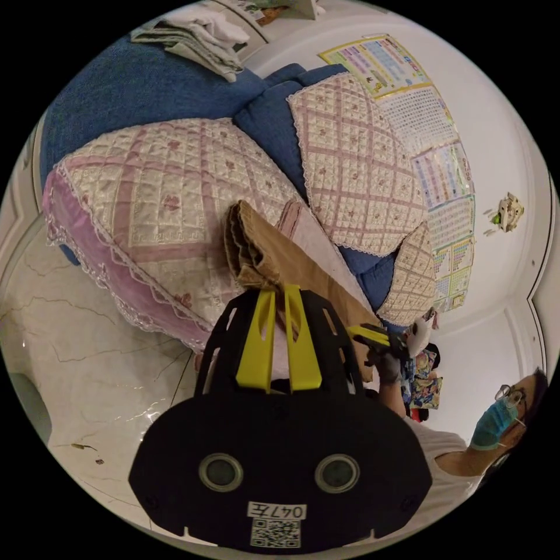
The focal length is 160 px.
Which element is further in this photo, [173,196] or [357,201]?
[357,201]

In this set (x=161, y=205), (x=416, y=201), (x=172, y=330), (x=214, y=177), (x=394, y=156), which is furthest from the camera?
(x=416, y=201)

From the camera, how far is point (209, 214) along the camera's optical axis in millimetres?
433

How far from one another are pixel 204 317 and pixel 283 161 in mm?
984

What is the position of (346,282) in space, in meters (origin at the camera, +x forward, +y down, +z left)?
(1.189, -0.023, -0.495)

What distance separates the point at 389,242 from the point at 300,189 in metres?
0.899

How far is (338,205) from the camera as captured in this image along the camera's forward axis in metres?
0.997

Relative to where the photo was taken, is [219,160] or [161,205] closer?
[161,205]

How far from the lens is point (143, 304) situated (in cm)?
32.3

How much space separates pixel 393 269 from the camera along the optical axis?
142.3cm

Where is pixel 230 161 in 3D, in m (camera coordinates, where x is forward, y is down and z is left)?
(0.566, -0.527, 0.215)

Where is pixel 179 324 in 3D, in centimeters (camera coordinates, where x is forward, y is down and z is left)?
(37.4, 10.3, 26.5)

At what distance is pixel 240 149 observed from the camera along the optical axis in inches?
25.61

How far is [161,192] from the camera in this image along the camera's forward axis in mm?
322

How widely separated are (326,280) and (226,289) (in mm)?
573

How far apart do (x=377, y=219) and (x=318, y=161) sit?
24.36 inches

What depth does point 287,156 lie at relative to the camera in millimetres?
807

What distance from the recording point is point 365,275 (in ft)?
4.989

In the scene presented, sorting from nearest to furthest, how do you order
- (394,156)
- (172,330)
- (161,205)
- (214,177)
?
(161,205), (172,330), (214,177), (394,156)

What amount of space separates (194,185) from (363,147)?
3.559 ft

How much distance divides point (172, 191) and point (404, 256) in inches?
72.05

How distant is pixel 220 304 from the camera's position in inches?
16.20

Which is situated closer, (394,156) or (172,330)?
(172,330)
